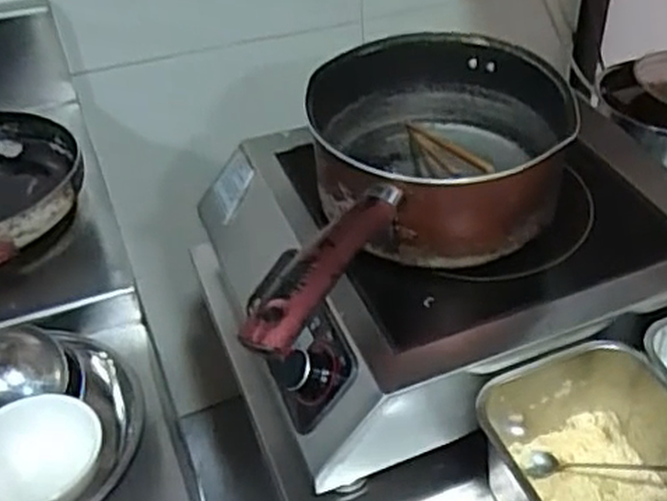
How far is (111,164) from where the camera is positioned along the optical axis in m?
1.242

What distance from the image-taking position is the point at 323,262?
510 mm

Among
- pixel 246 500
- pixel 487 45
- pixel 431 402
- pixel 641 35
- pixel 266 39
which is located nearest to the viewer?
pixel 431 402

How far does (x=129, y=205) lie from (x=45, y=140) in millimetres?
329

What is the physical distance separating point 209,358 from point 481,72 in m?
0.968

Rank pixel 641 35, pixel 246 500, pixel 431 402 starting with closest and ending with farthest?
pixel 431 402 < pixel 641 35 < pixel 246 500

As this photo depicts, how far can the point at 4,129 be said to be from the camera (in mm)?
960

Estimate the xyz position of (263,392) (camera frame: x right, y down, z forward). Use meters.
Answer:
(-0.060, 0.125, 0.693)

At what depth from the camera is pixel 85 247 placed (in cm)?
95.8

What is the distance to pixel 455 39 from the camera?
73.6 centimetres

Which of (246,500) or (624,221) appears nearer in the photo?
(624,221)

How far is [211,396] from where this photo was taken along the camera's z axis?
5.395 feet

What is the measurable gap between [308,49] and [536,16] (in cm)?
45.0

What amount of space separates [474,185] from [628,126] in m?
0.333

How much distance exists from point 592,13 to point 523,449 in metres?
0.950

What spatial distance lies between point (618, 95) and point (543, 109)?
11.25 inches

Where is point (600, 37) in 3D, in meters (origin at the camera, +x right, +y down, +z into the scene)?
(0.479, -0.383, 1.358)

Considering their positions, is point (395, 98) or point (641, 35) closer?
point (395, 98)

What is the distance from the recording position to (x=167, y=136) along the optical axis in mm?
1223

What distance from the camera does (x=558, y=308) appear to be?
0.620 metres

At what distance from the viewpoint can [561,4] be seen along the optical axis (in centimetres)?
133.3

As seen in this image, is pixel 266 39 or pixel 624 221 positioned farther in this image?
pixel 266 39

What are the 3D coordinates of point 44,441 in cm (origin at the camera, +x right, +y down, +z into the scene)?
(-24.6, 16.4, 70.0)
